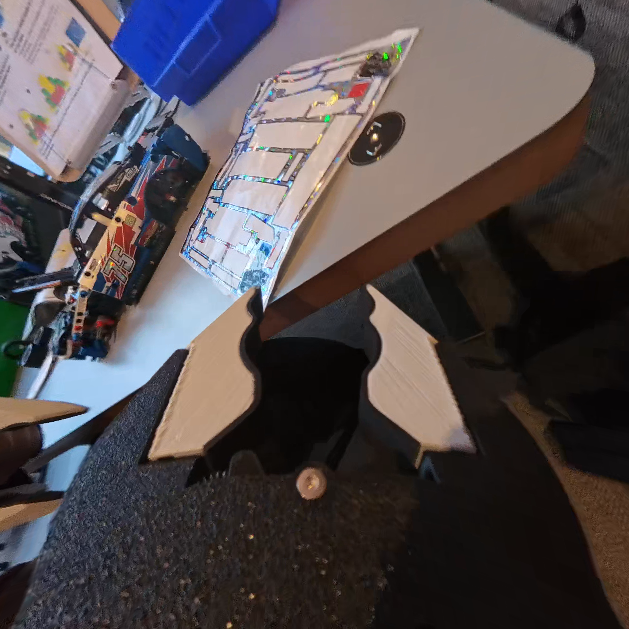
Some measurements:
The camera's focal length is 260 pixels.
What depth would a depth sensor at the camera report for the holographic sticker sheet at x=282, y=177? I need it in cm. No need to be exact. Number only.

19

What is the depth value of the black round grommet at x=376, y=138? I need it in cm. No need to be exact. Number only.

15

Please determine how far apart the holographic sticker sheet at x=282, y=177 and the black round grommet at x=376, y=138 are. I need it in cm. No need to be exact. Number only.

7

